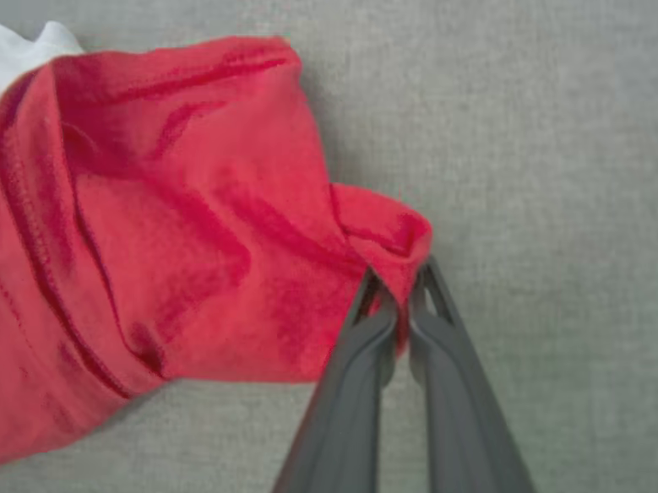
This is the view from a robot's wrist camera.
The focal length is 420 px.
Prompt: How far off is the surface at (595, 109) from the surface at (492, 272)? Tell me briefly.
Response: Between the surface at (492, 272) and the surface at (595, 109), the distance is 0.072 m.

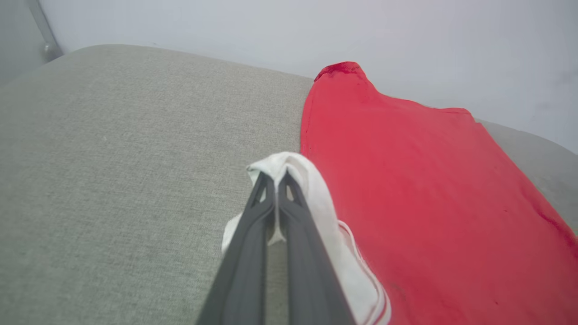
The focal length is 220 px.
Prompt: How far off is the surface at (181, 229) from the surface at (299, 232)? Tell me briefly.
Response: Between the surface at (299, 232) and the surface at (181, 229), the distance is 0.140 m.

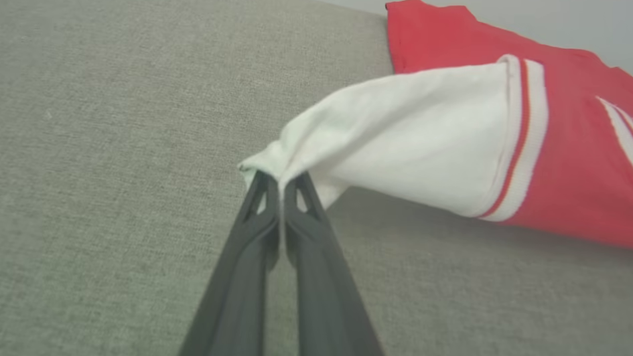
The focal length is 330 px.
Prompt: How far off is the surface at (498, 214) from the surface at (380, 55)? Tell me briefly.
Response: Between the surface at (380, 55) and the surface at (498, 214), the distance is 0.191 m.

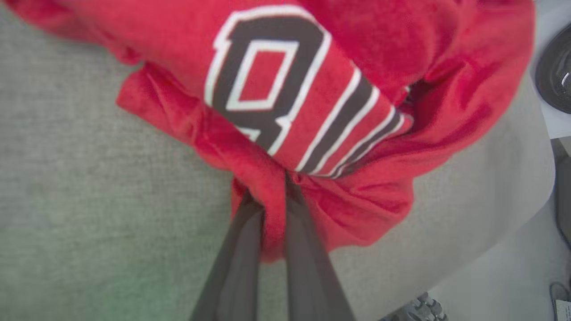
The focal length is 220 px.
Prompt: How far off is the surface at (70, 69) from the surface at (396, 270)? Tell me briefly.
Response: Between the surface at (396, 270) and the surface at (70, 69), the distance is 0.215 m.

